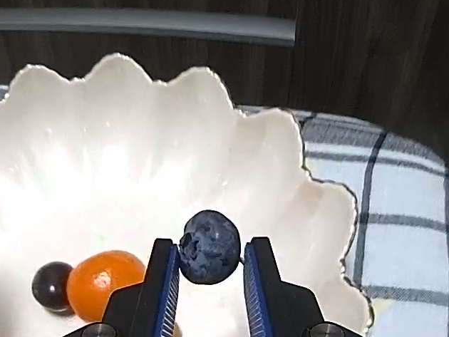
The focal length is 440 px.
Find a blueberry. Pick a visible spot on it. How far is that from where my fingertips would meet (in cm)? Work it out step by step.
Where the fingertips would meet: at (214, 254), depth ≈ 12.9 cm
Blueberry: at (210, 246), depth ≈ 11.5 cm
Ahead = object depth - fingertip depth = 11.5 - 12.9 = -1.4 cm
Right of the fingertips ≈ -0.1 cm
Down from the fingertips ≈ -0.6 cm
Straight-line distance = √(ahead² + right² + down²) = √((-1.4)² + (-0.1)² + (-0.6)²) = 1.5 cm
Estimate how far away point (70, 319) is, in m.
0.221
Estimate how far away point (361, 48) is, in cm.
55.0
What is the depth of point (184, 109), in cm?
27.9
